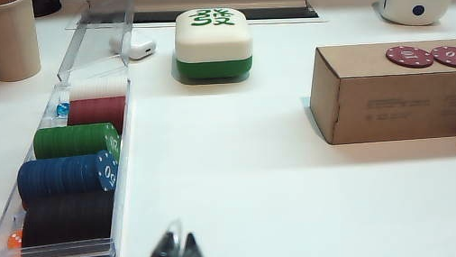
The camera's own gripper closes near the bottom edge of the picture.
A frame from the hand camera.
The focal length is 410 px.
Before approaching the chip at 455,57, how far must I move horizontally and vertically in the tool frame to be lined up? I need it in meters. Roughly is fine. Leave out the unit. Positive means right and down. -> 0.21, 0.07
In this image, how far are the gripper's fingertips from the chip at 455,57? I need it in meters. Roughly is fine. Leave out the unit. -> 0.35
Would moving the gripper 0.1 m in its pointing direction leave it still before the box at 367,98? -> yes
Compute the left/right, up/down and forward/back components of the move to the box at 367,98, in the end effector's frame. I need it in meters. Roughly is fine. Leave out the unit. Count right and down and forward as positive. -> 0.13, 0.10, 0.23
